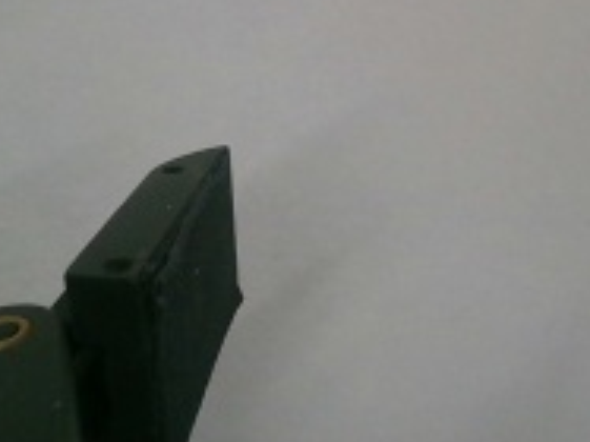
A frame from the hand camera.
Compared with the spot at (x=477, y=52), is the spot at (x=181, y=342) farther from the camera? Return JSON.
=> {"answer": false}
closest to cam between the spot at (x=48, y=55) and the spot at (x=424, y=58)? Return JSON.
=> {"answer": "spot at (x=48, y=55)"}
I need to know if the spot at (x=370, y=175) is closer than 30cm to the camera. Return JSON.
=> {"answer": true}
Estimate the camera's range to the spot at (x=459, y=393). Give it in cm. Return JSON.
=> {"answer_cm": 16.0}
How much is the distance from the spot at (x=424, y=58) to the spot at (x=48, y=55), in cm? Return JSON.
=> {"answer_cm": 10.3}
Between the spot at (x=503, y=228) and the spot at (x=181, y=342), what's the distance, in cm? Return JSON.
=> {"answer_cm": 12.5}
